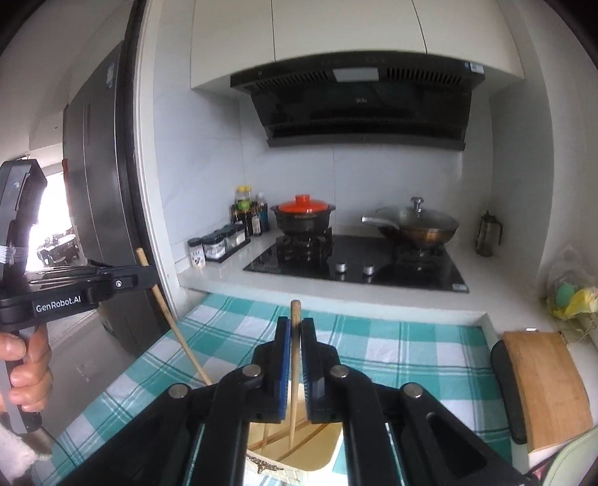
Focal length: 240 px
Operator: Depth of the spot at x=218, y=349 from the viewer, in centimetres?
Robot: Close to 53.2 cm.
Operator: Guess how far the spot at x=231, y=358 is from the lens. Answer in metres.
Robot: Around 0.502 m.
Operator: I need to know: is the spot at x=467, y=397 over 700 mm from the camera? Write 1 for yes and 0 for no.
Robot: 0
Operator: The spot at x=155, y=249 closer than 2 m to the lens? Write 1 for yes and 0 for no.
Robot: 1
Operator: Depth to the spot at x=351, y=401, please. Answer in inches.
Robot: Maybe 2.3 in.
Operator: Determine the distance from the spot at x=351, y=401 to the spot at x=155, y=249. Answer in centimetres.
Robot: Looks like 84.3 cm.
